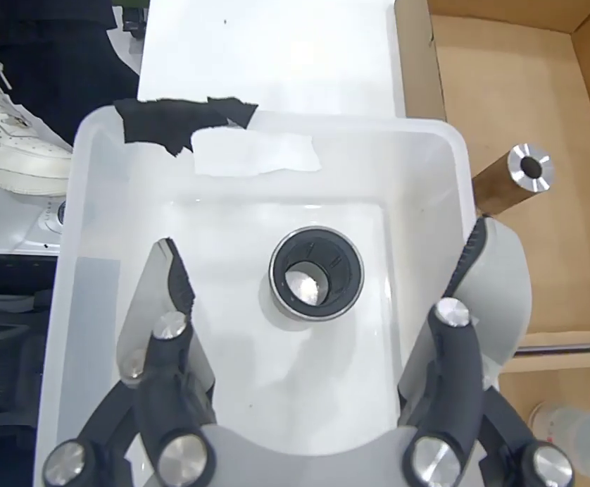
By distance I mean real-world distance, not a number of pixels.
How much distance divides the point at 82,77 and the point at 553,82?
56.2 cm

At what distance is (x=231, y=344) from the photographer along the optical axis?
238 millimetres

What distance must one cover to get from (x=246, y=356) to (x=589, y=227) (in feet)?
1.009

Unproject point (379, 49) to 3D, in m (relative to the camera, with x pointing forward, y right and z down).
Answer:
(0.301, 0.078, -0.184)

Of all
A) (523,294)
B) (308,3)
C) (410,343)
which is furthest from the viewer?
(308,3)

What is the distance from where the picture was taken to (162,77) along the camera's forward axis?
28.3 centimetres

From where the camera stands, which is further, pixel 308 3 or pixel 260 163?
pixel 308 3

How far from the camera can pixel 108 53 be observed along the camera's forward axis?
17.74 inches

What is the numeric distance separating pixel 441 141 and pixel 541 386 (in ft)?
0.673

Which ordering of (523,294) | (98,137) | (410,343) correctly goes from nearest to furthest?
(523,294)
(98,137)
(410,343)

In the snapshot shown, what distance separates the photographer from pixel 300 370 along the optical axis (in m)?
0.236

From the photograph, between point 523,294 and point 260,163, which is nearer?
point 523,294

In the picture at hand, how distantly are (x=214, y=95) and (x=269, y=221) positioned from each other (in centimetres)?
11.9

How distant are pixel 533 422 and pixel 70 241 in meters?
0.309

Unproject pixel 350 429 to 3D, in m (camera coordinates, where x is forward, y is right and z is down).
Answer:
(0.229, 0.037, 0.126)

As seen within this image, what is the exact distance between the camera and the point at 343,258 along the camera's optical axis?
18.8 centimetres

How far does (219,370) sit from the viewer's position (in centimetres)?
23.4

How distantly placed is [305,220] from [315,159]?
6.3 cm

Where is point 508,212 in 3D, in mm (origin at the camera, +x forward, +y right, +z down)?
(264, 179, -26)

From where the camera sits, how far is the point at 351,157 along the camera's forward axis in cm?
20.2

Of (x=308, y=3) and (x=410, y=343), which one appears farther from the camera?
(x=308, y=3)

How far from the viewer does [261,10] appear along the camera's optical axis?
30.4cm

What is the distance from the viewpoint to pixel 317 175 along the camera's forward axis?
0.226 metres
